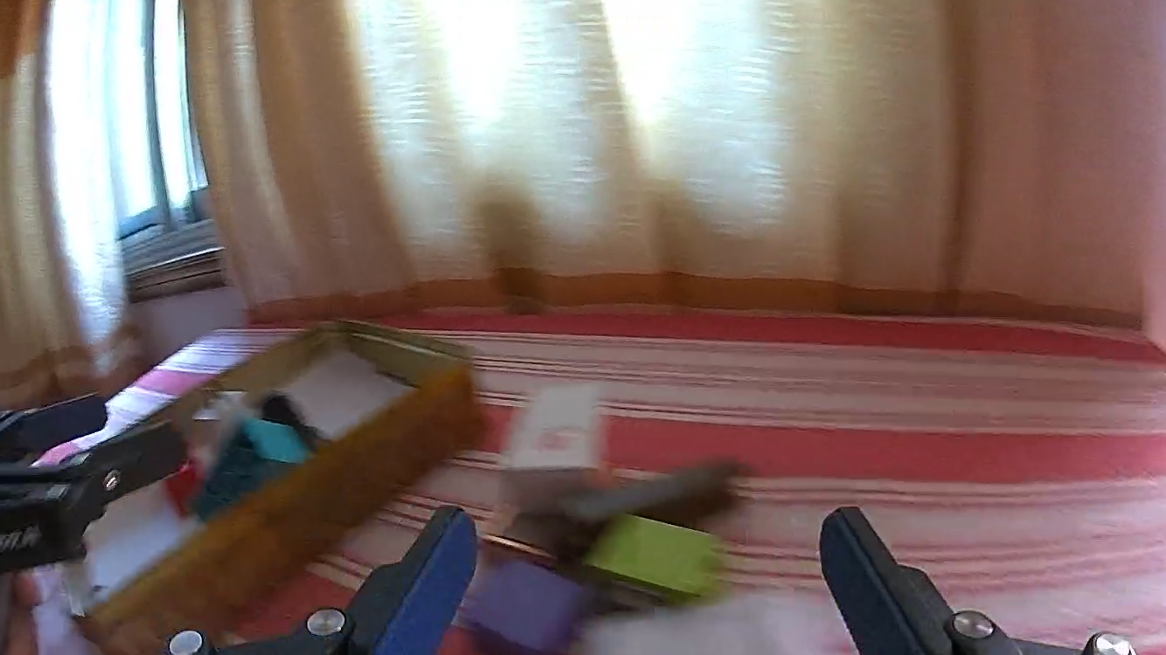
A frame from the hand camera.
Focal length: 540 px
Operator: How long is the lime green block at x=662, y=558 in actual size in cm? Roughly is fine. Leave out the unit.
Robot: 5
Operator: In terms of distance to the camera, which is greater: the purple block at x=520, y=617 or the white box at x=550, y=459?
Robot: white box
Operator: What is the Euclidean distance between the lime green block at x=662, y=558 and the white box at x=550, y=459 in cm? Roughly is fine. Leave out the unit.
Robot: 7
